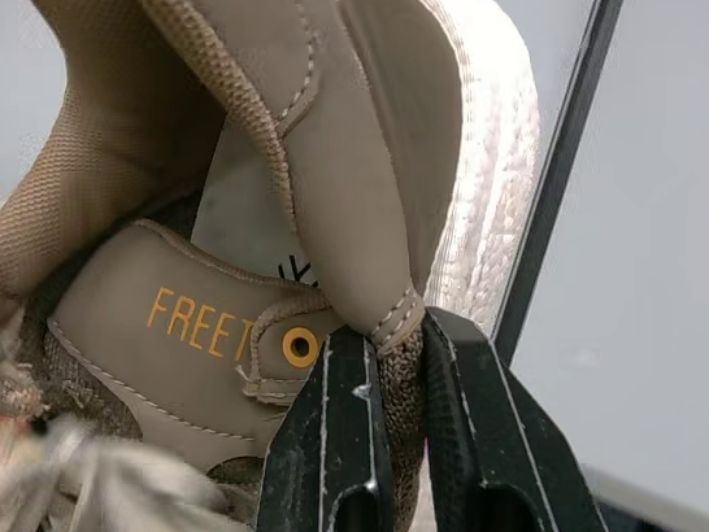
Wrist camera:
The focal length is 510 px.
Tell me how far into the scene the spot at (x=296, y=354) sits, measured from the camera. Answer in a sentence.
Answer:
It's about 101mm away.
Depth reading at the spot at (x=68, y=387)? Tell me briefly.
Answer:
Maybe 110mm.
What's the spatial distance between the spot at (x=68, y=387) and the spot at (x=278, y=360)? Tell me briefly.
Answer:
roughly 49mm
How far apart are the spot at (x=385, y=284) and the spot at (x=182, y=382) in real space, point to point? Answer in a sentence.
Answer:
They're about 54mm apart.
How far back from the lens is the spot at (x=509, y=247)? Answer in a sentence.
Answer:
It's 131mm away.
